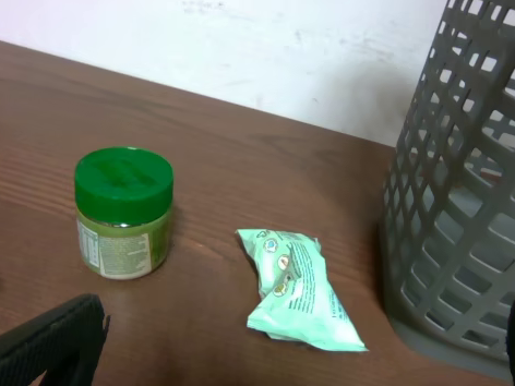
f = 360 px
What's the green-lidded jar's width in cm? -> 6.1 cm
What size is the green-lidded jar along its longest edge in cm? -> 9.8 cm
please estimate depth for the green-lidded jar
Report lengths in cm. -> 24.3 cm
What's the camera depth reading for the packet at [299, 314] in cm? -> 24.0 cm
